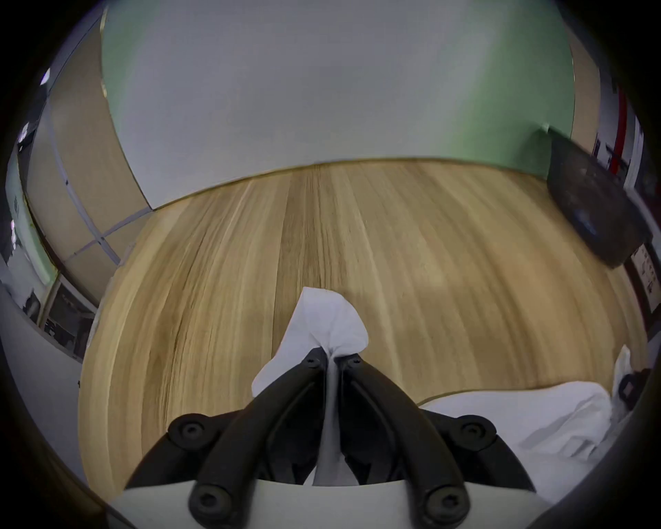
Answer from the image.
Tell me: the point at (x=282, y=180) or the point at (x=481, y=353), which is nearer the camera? point at (x=481, y=353)
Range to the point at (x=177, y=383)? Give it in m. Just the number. 0.120
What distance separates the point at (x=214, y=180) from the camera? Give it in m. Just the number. 0.317
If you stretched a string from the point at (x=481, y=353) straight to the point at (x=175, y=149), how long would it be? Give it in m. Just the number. 0.526
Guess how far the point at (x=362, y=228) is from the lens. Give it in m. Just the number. 0.220
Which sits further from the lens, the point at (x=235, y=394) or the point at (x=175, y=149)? point at (x=175, y=149)
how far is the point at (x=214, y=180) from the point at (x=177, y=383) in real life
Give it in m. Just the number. 0.348
